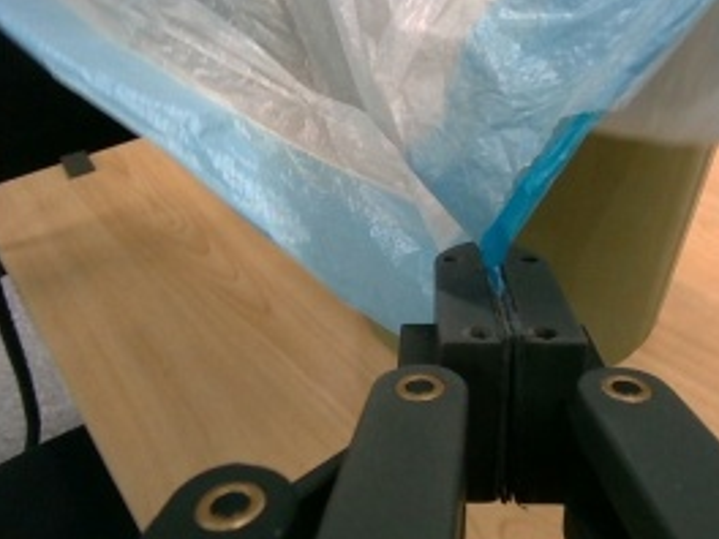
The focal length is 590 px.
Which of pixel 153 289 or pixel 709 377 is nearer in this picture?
pixel 709 377

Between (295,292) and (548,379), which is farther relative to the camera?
(295,292)

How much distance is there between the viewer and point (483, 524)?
0.702 ft

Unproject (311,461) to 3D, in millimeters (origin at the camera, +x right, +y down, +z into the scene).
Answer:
(-19, 79, 249)

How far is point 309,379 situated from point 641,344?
0.159 m

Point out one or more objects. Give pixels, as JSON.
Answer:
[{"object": "blue rim band", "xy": [526, 200]}]

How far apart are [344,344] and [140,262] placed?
161 mm

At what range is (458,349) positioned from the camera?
0.078 meters

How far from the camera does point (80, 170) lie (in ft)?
1.695

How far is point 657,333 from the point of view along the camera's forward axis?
10.84 inches

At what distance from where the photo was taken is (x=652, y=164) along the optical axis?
197 mm

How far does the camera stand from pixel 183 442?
268 millimetres

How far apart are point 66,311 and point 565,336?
34.1 cm

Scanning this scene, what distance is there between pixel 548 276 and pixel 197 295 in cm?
28.6

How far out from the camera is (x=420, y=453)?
5.9 cm

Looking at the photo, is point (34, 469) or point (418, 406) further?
point (34, 469)

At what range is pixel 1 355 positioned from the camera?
1.370 metres

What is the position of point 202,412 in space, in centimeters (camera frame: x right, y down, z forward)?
(-7.0, 6.5, 28.0)
